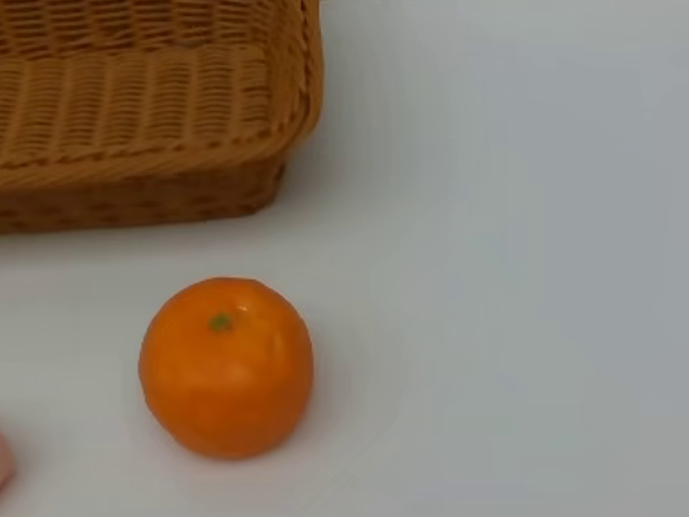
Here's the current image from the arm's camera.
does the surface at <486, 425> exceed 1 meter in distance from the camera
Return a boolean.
false

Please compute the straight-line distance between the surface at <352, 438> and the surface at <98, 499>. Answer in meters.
0.107 meters

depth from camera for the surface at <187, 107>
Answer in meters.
0.602 meters

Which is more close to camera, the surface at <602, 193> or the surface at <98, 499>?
the surface at <98, 499>

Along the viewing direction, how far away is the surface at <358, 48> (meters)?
0.645 meters

